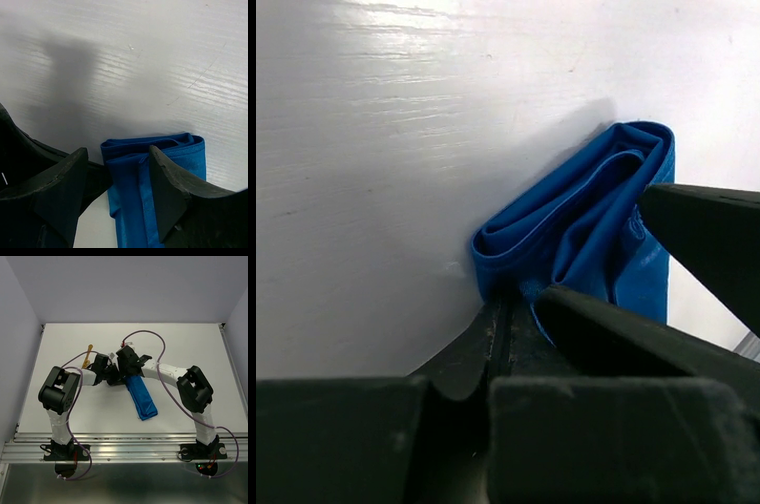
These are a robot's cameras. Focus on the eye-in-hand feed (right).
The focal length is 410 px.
Is it more than 300 mm from the camera to the narrow bright blue cloth pouch seen at <579, 226>?
1. No
2. Yes
Answer: 1
Is it more than 200 mm from the camera to pixel <730, 261>?
1. No
2. Yes
Answer: 1
Is it more than 200 mm from the camera to pixel <728, 173>?
1. Yes
2. No
Answer: 1
Is it more than 77 mm from the camera to pixel <298, 443>?
1. Yes
2. No
Answer: 2
Is it more than 90 mm from the camera to pixel <720, 373>?
1. No
2. Yes
Answer: 1
Is it more than 70 mm from the camera to pixel <542, 85>?
1. Yes
2. No
Answer: 1
Could you estimate how far pixel <526, 101> is from the camera?
1. 128 mm
2. 227 mm
Answer: 1
